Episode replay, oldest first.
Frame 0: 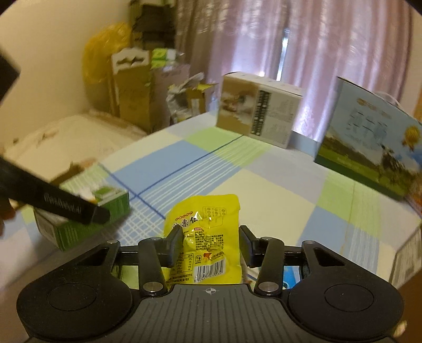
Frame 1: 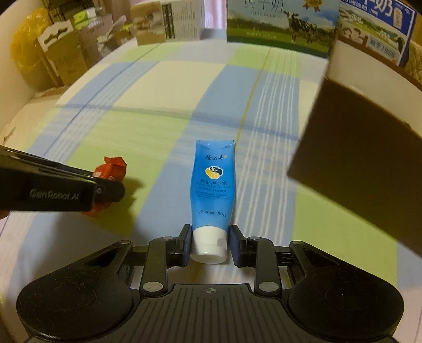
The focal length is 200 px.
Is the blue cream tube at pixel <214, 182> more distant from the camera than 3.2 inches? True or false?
true
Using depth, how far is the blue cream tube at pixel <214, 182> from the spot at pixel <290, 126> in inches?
5.9 inches
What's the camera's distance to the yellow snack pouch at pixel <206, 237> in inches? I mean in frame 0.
5.6 inches
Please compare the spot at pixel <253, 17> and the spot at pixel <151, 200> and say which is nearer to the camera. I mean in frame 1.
the spot at pixel <151, 200>
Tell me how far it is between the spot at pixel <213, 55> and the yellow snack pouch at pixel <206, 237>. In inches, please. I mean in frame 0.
63.4 inches
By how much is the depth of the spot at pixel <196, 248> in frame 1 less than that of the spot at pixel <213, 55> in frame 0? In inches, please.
48.0 inches
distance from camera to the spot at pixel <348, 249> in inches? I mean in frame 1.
6.1 inches
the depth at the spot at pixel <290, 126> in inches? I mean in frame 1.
9.6 inches
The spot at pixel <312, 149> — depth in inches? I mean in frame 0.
17.9 inches
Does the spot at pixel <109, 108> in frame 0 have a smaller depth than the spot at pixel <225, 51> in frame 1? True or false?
false
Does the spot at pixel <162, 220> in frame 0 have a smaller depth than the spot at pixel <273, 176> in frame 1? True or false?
false
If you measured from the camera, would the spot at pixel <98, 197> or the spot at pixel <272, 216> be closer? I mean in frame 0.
the spot at pixel <98, 197>
